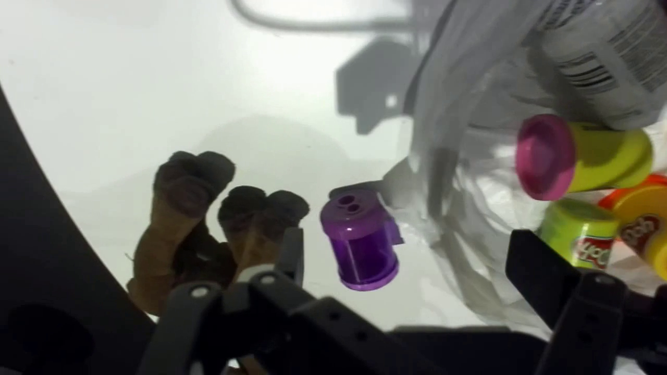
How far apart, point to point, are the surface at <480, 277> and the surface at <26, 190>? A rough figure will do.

approx. 60 inches

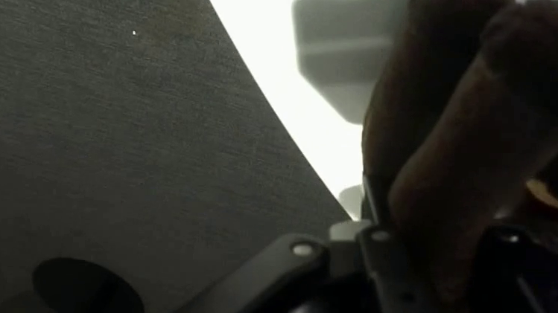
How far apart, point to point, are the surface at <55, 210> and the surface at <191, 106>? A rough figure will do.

approx. 23 inches

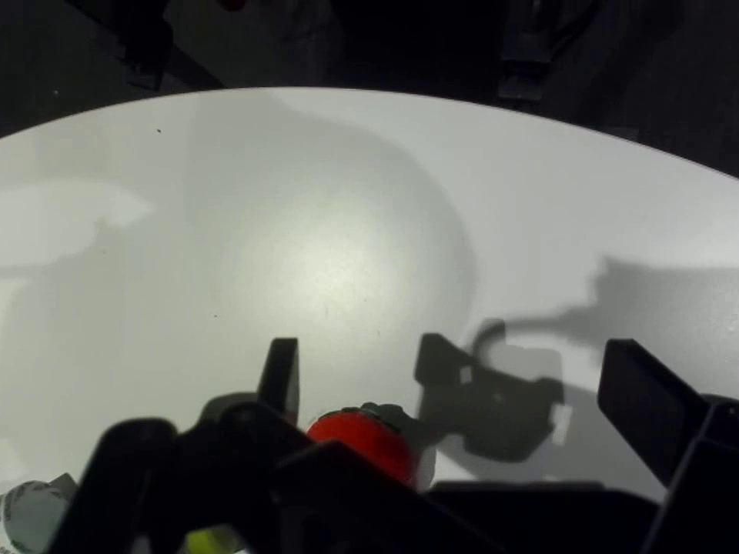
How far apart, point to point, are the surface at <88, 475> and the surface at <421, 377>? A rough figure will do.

approx. 7 inches

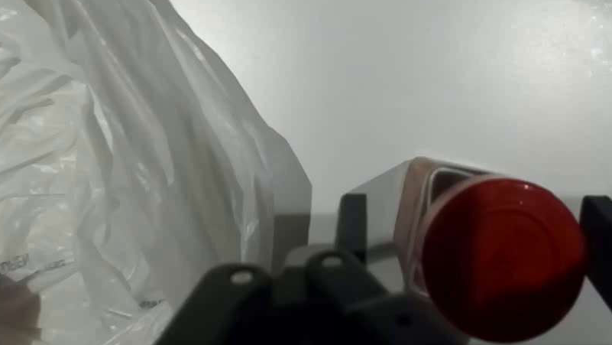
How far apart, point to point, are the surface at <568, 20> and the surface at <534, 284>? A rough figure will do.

approx. 6 inches

